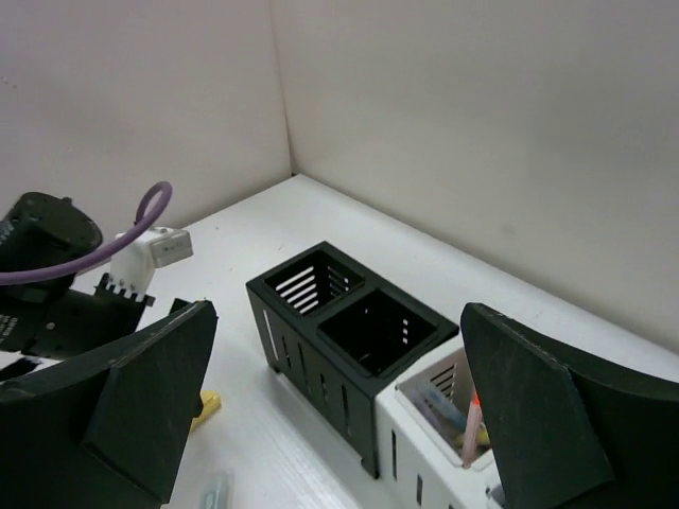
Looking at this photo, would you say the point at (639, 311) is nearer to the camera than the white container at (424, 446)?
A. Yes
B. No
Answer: B
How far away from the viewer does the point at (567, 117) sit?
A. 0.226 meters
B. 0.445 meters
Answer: B
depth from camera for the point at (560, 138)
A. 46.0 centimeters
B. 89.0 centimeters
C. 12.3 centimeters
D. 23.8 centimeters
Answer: A
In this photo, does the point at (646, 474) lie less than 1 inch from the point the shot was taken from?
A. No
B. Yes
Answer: A
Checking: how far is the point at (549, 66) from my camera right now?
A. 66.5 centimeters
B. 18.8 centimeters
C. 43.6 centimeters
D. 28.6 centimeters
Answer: C
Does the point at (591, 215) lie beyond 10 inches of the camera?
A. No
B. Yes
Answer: B
